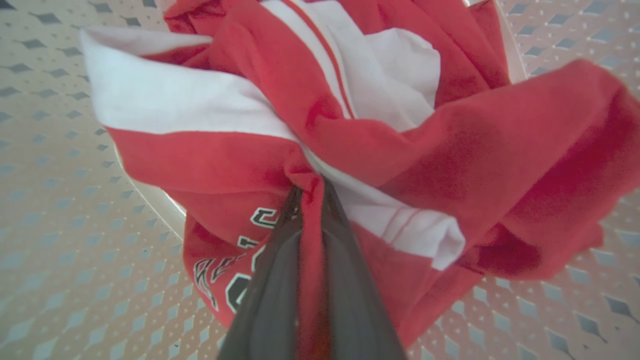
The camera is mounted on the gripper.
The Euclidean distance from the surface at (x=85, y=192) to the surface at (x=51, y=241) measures 3.1 cm.
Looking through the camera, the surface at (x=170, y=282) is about 15.7 cm away.
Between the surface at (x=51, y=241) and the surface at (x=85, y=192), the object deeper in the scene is the surface at (x=85, y=192).
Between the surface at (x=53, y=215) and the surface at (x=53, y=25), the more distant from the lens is the surface at (x=53, y=215).
